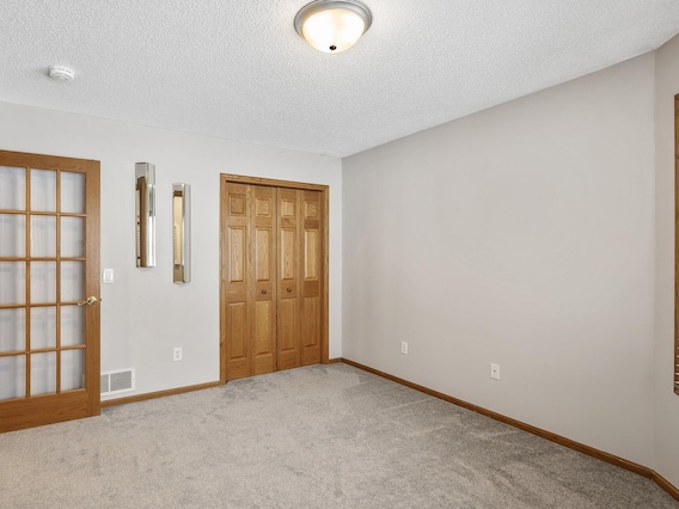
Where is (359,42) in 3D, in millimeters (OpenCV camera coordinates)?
(110, -1164, 2258)

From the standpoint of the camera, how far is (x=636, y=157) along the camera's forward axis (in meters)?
2.39

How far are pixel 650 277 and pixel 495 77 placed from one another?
1.55 m

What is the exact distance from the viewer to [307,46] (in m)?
2.31

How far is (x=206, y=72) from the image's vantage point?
264 cm

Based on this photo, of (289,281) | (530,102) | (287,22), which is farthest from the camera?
(289,281)

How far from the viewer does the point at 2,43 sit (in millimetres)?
2308

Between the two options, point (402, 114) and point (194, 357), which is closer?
point (402, 114)

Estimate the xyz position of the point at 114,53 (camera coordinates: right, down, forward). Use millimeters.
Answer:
(-1293, -1157, 2397)

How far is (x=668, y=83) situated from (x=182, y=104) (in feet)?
10.5

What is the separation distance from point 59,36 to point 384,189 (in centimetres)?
298

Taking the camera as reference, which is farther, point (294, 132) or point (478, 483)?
point (294, 132)

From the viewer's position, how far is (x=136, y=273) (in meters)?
3.74

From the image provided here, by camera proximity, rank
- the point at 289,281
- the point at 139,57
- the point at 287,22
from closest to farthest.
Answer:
the point at 287,22, the point at 139,57, the point at 289,281

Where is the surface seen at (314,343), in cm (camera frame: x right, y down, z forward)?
(-29, 107, 496)

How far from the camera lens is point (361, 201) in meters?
4.75

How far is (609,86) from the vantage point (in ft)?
8.29

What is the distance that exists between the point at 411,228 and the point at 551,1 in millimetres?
2381

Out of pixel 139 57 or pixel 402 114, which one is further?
pixel 402 114

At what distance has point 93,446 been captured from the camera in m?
2.86

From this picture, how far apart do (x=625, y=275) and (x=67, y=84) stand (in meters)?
3.83

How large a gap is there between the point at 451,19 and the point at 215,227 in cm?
296

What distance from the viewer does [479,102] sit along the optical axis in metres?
3.15
